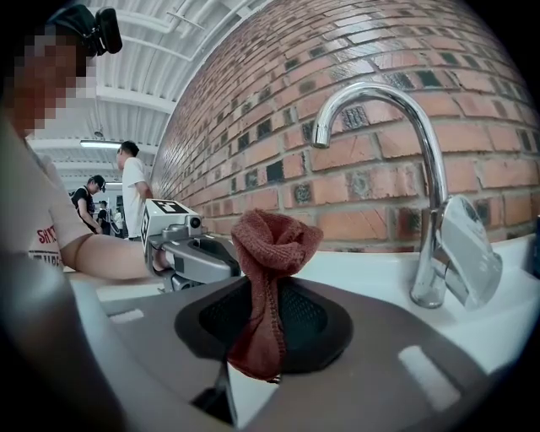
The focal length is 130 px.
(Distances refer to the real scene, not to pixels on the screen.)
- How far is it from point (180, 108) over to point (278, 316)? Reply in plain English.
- In the real scene, point (180, 108) and point (278, 316) are separated by 184 centimetres, point to point.
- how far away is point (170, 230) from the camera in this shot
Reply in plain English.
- Relative to the camera, point (170, 230) sits at a depth of 15 centimetres.
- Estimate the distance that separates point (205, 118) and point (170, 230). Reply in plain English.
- As the crow flies, point (205, 118) to point (170, 230) is 65 centimetres.
